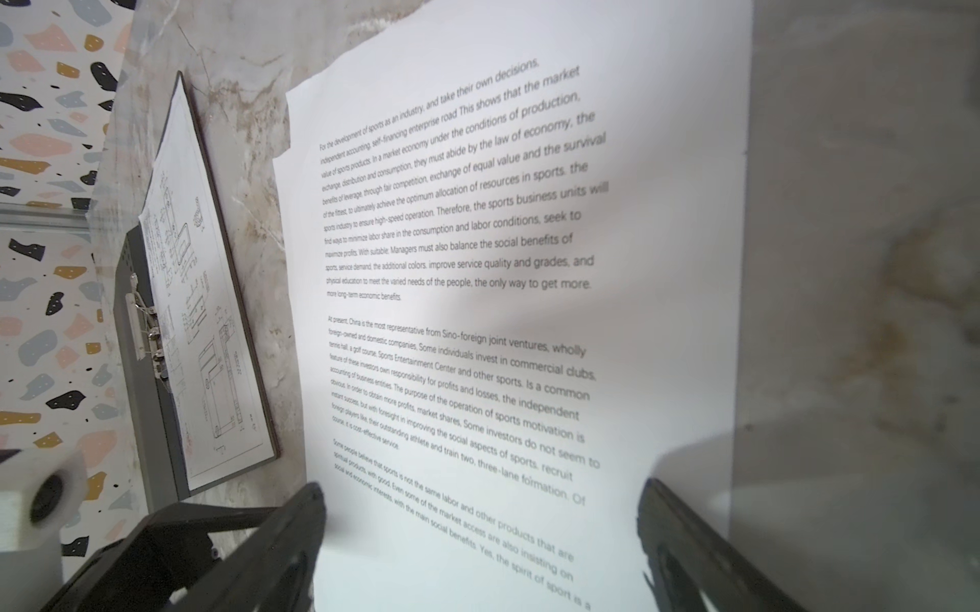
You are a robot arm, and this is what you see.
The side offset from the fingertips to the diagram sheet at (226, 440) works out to 8.3 inches to the left.
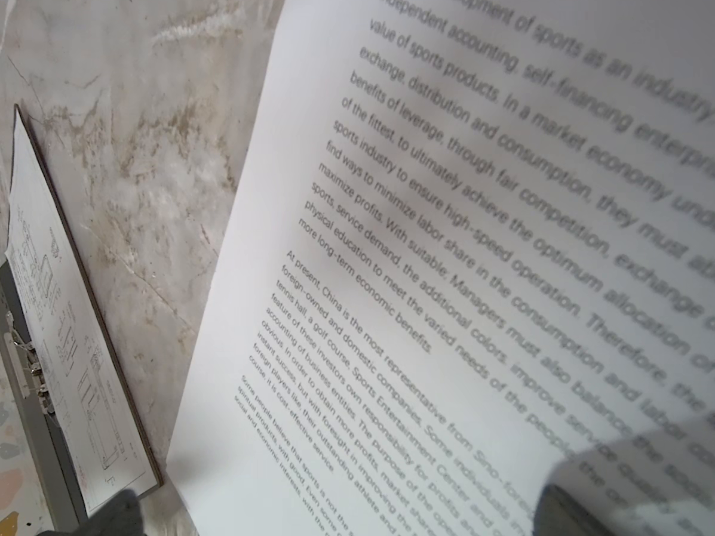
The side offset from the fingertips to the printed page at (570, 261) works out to 1.9 inches to the right.
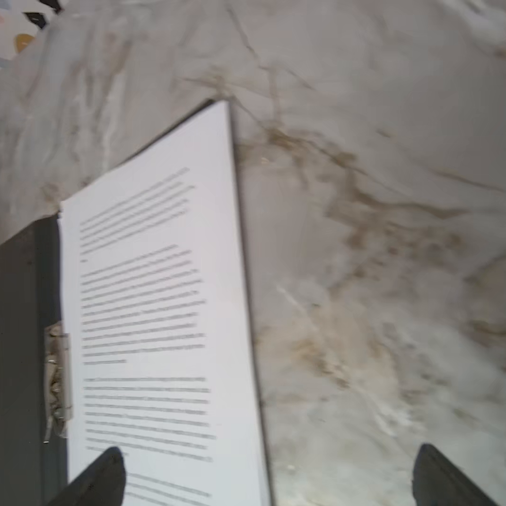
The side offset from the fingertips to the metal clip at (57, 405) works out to 7.7 inches to the left.
